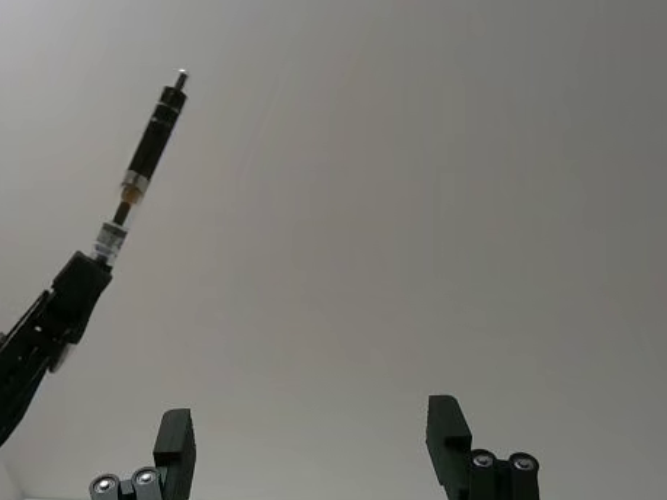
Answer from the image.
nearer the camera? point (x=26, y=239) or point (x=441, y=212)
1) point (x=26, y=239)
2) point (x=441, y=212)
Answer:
2
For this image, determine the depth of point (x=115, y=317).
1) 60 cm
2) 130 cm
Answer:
1
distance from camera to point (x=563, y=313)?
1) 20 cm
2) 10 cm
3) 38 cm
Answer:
3
